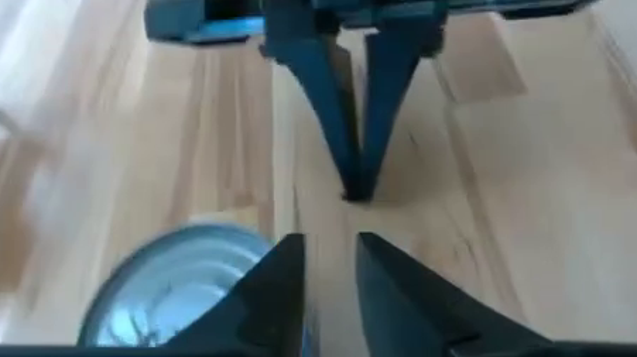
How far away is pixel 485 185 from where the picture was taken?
0.680ft

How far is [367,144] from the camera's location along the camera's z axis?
20.0 centimetres

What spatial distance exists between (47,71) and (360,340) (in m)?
0.292

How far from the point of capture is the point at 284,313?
0.217 ft

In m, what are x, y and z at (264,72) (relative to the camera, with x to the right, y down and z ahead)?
(-0.033, -0.064, 0.277)

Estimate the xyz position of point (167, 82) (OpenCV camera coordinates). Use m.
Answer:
(-0.097, -0.062, 0.288)

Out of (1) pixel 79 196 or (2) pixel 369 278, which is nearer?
(2) pixel 369 278

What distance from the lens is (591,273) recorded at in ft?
0.584

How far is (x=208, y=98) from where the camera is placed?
27.2cm

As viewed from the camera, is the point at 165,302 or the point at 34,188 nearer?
the point at 165,302

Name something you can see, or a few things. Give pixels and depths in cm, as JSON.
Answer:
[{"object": "silver-lidded tin", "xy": [171, 291], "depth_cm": 16.3}]

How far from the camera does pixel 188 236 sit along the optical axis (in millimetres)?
174

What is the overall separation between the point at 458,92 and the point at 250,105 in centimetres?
11.4

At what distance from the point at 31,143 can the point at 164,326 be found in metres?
0.190

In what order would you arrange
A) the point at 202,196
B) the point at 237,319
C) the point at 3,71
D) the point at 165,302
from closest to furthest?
the point at 237,319
the point at 165,302
the point at 202,196
the point at 3,71

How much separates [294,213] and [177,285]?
0.069m

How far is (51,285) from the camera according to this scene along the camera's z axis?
0.215 metres

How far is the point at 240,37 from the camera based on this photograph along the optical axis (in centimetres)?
21.3
